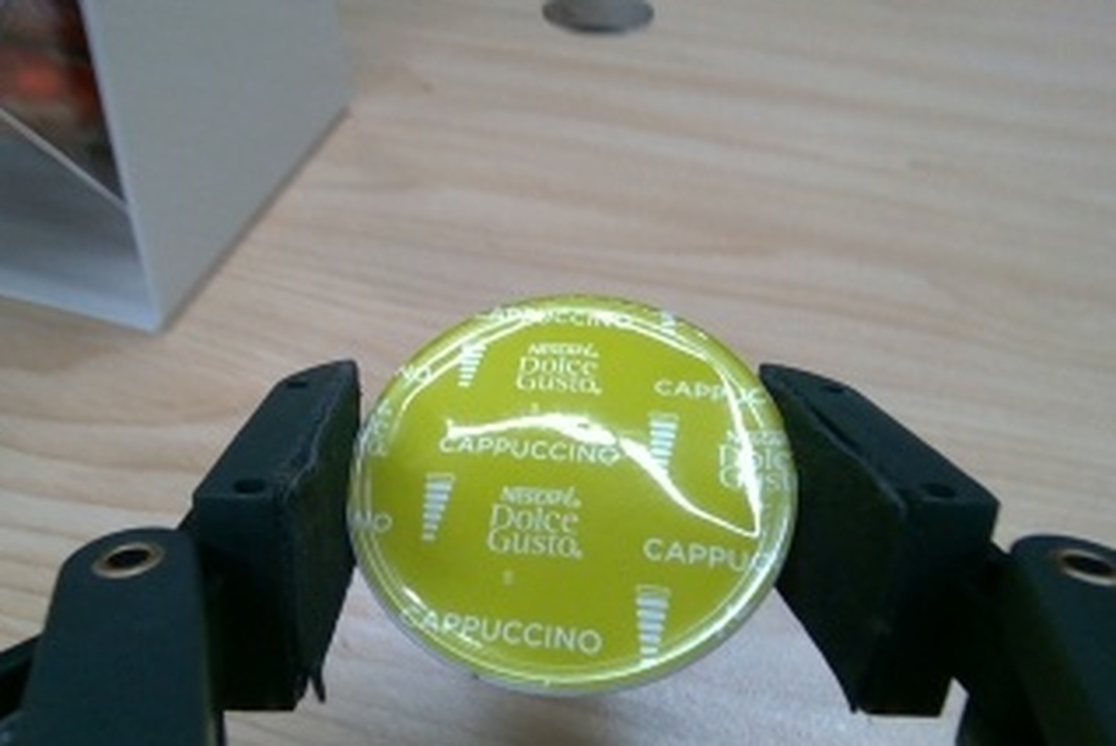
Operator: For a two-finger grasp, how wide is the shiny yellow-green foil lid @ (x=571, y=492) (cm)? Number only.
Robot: 5.3
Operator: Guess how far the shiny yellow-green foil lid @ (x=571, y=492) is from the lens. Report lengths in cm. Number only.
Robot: 9.0
